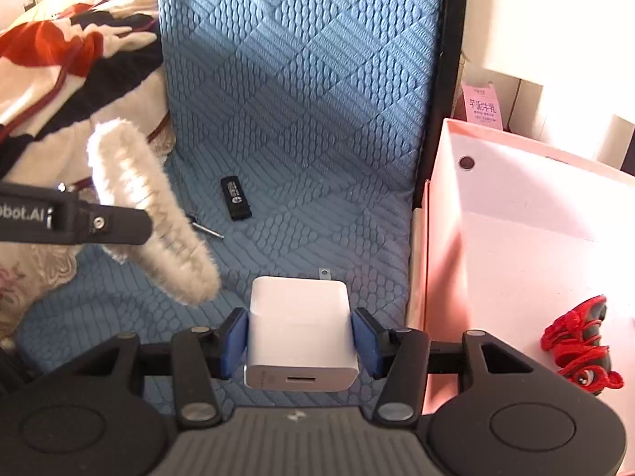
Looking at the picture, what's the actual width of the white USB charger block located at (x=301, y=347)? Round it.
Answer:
~4 cm
